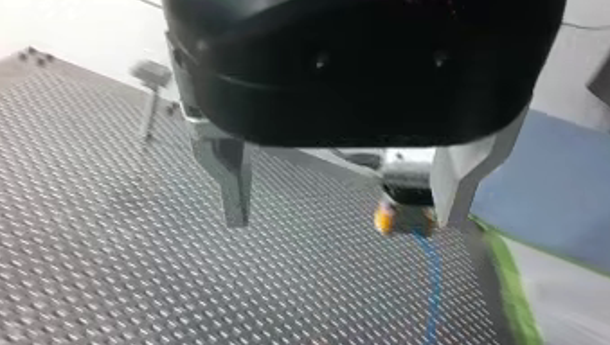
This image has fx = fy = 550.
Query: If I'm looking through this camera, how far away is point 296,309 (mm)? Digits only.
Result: 586
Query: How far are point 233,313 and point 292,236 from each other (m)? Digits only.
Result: 0.183
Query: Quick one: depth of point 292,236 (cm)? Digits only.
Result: 70.8
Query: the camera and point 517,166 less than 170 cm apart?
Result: yes
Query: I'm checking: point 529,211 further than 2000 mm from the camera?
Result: no
